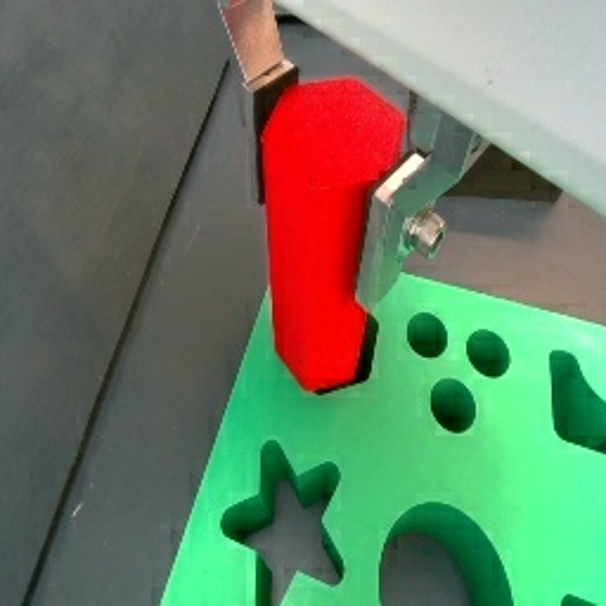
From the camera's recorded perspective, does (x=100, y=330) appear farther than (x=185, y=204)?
No

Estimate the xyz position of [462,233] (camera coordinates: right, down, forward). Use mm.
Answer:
(134, -44, 297)

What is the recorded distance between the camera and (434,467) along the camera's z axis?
17.1 cm

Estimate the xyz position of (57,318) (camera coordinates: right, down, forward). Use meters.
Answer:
(-0.157, 0.006, 0.242)

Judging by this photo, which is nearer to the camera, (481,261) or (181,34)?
(481,261)

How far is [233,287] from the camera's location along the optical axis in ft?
0.954

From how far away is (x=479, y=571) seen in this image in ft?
0.562

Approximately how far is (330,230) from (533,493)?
5.17 inches

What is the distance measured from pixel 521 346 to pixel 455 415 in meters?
0.044

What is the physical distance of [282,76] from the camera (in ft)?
0.436

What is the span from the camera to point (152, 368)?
0.264 m

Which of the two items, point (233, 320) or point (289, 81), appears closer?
point (289, 81)

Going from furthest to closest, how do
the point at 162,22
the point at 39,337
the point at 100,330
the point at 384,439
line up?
the point at 162,22 > the point at 100,330 > the point at 39,337 > the point at 384,439

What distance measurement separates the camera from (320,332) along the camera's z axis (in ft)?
0.505

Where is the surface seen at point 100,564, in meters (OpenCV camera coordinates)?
(-0.112, 0.111, 0.210)

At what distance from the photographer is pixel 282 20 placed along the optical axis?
470mm

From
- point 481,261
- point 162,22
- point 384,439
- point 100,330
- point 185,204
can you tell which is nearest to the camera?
point 384,439

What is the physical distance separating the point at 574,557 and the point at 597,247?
206 millimetres

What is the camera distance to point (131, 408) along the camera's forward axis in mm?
252

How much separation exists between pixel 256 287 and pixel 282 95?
0.163 m

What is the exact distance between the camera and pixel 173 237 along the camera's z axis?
318mm

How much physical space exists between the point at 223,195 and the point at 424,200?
261 millimetres

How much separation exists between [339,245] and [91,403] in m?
0.203
